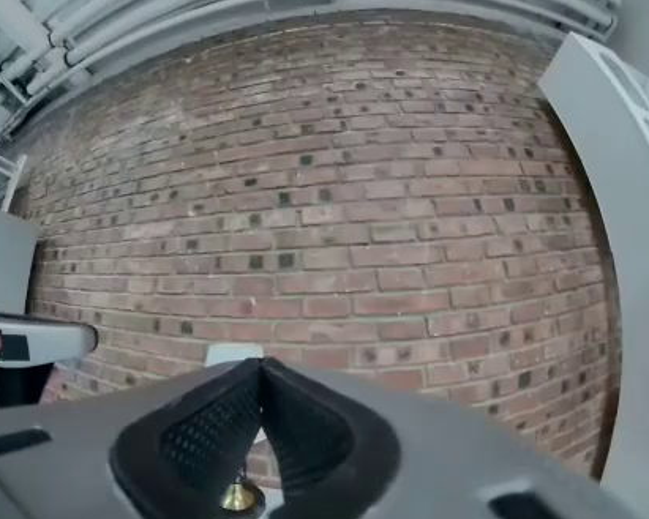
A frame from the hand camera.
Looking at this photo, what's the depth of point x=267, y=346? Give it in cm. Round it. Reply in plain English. Measured from the camera, point x=267, y=346 is 56 centimetres away.
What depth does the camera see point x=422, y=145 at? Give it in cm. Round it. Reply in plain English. The depth of point x=422, y=145 is 67 centimetres.
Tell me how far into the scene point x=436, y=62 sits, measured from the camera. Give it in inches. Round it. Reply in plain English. Point x=436, y=62 appears at a camera distance of 30 inches.
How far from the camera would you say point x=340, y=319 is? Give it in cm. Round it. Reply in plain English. The range from the camera to point x=340, y=319 is 57 centimetres.
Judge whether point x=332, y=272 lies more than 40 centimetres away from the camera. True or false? true
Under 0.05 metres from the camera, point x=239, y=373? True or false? false
